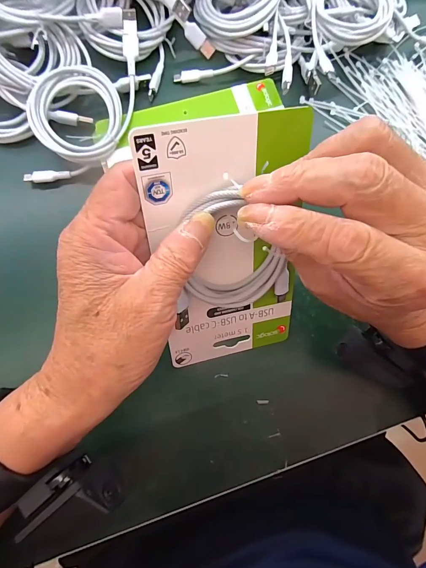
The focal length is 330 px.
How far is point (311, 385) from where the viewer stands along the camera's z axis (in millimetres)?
298

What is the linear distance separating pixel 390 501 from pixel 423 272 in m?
0.357

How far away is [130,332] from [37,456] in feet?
0.289

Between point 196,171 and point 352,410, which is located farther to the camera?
point 352,410

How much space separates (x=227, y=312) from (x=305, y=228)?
122 mm

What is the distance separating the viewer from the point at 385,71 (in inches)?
13.42

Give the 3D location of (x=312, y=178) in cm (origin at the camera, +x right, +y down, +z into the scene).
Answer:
(4.3, -4.5, 14.0)

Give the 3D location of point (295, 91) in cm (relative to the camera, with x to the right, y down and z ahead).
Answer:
(8.5, -19.8, 33.5)

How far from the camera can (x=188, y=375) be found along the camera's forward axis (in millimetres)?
288

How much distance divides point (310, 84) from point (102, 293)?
309mm

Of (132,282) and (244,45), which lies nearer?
(132,282)

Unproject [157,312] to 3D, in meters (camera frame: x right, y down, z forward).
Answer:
(-0.027, 0.014, 0.161)

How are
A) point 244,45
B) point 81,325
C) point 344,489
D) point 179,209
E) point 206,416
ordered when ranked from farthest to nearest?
1. point 344,489
2. point 244,45
3. point 206,416
4. point 179,209
5. point 81,325

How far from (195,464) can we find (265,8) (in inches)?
16.24

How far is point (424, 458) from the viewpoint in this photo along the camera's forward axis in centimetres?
114.0

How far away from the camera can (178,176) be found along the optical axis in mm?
177

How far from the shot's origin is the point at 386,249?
134 mm

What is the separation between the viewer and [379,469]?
37.4 cm

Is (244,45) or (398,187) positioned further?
(244,45)

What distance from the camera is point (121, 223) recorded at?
171 millimetres

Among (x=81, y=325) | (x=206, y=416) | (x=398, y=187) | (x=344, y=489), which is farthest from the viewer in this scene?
(x=344, y=489)

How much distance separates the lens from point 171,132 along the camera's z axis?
0.161 m

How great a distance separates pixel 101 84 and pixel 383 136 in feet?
0.822
